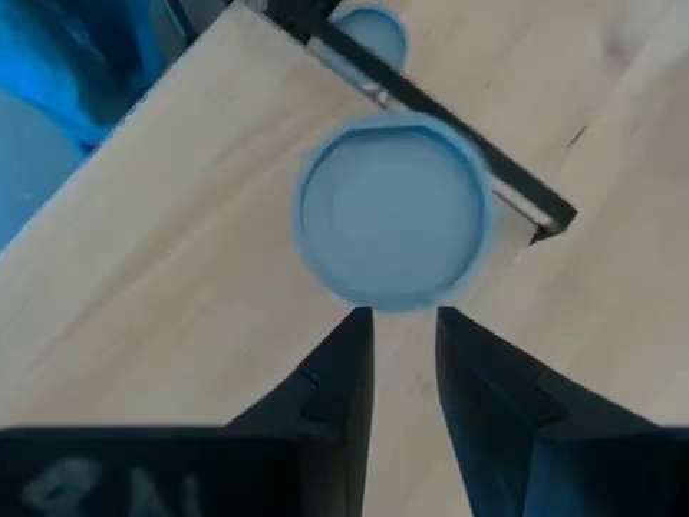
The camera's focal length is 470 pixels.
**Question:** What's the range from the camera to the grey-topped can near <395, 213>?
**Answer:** 144 millimeters

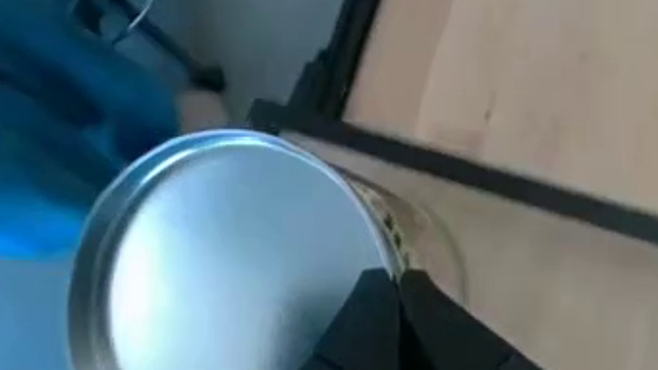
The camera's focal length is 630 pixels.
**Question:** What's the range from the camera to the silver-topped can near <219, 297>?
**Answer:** 125 millimeters

